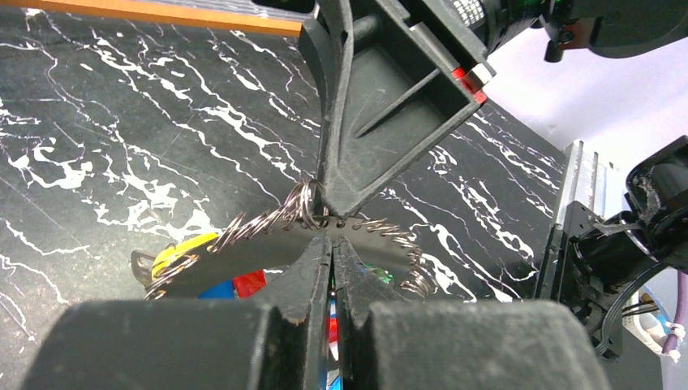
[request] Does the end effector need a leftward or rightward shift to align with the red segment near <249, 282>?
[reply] left
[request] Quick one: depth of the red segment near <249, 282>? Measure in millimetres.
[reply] 168 millimeters
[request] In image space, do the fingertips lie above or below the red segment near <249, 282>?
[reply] above
